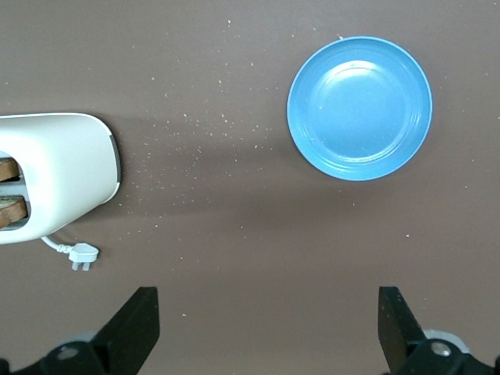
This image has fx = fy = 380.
[request] Suppose the planner flips the frame vertically. Which side, left or right, holds the blue plate @ column 360, row 99?
[A] left
[B] right
[reply] [B] right
[request] Would rotating the camera to the left push the blue plate @ column 360, row 99 further from the centre of view?
[A] yes
[B] no
[reply] [A] yes
